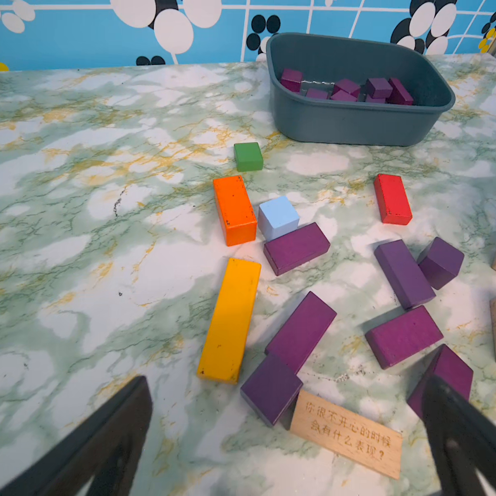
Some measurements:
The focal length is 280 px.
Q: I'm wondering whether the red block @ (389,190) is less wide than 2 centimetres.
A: No
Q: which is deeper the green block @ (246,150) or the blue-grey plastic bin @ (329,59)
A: blue-grey plastic bin
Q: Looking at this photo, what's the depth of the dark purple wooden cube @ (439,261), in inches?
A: 10.2
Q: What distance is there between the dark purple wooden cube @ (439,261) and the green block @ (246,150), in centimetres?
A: 23.1
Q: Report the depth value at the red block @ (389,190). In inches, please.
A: 12.8
